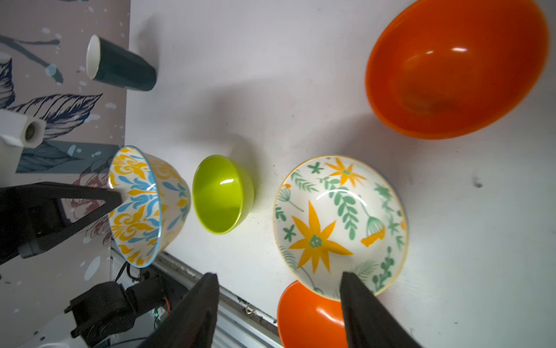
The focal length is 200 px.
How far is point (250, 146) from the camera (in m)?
0.329
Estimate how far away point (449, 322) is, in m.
0.197
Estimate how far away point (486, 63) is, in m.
0.172
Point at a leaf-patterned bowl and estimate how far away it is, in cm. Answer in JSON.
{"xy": [340, 221], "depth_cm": 21.2}
